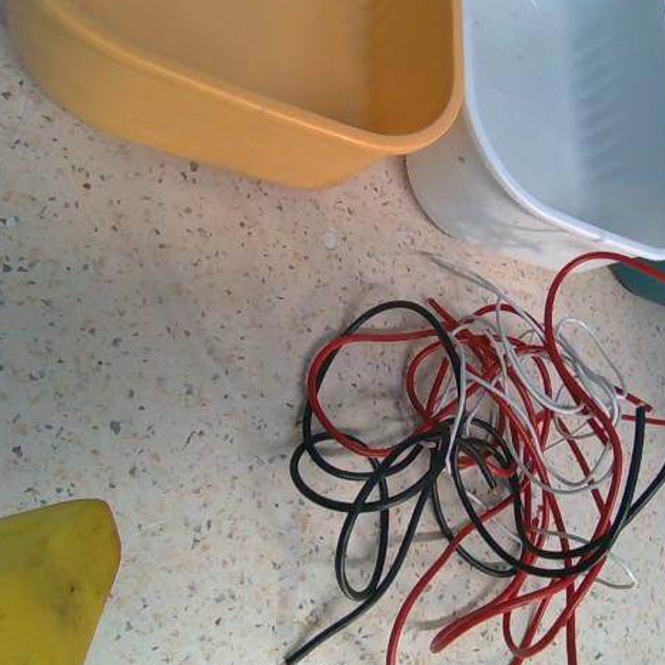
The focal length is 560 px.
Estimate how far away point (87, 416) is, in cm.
18.0
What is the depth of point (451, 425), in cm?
21.8
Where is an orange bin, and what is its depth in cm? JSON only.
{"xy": [292, 86], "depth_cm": 25.2}
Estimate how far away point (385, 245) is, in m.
0.265
